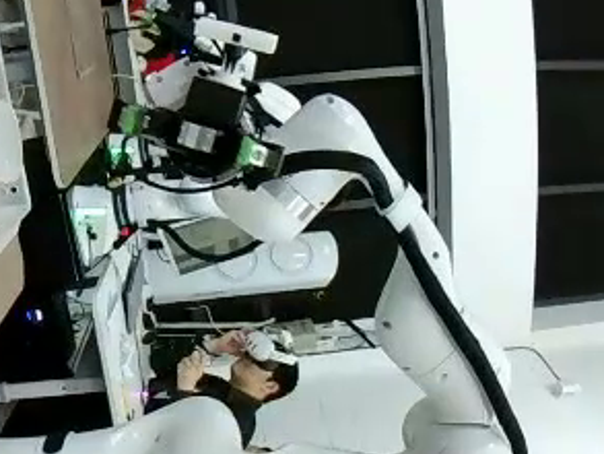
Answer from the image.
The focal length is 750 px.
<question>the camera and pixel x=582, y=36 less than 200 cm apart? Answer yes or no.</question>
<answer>no</answer>
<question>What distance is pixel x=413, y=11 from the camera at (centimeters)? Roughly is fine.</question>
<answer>435 cm</answer>
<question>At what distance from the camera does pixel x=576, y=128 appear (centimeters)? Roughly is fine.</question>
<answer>450 cm</answer>
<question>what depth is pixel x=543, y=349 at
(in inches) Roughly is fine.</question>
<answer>178 in</answer>
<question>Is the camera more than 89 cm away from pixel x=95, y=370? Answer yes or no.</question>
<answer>yes</answer>
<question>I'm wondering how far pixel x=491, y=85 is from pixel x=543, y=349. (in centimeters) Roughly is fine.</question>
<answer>164 cm</answer>
